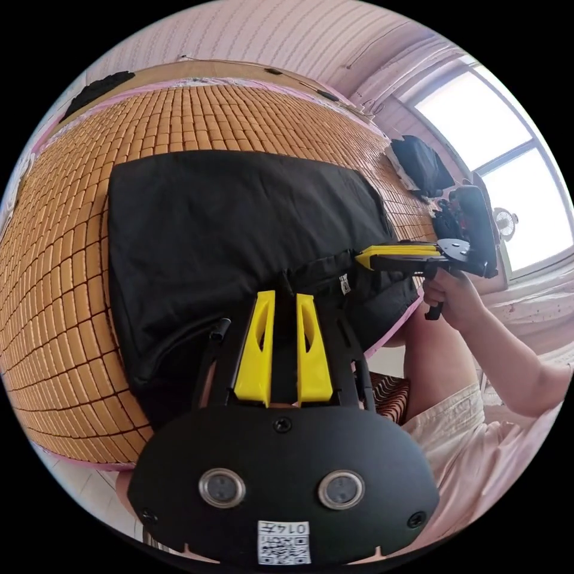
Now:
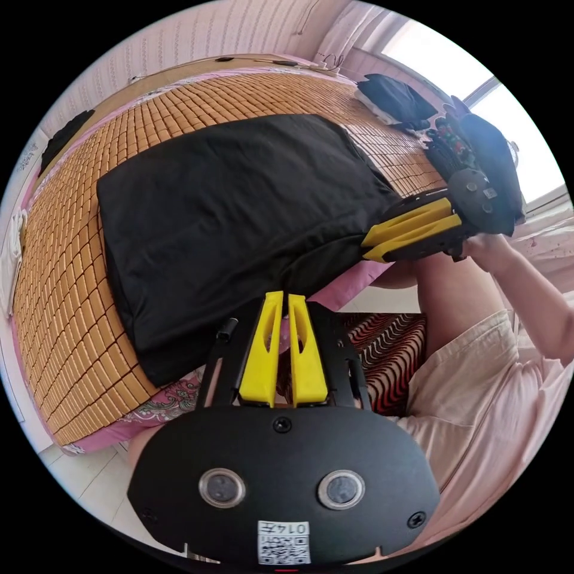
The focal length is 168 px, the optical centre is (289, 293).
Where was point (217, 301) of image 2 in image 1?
hidden
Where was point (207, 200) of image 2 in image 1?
[252, 255]
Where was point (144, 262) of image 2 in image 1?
[164, 315]
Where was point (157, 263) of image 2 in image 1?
[182, 323]
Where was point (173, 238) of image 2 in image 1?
[206, 294]
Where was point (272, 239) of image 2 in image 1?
hidden
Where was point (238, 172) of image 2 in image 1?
[288, 228]
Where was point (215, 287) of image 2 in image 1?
hidden
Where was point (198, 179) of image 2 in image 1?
[242, 222]
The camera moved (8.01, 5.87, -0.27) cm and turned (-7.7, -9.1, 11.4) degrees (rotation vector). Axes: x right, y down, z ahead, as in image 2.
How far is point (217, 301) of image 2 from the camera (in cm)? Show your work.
Match in image 1: hidden, so can't triangulate
Depth by eye: about 17.2 cm
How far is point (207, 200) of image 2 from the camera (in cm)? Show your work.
Match in image 1: (252, 255)
Lens distortion: too large to triangulate
Depth by eye: about 17.8 cm
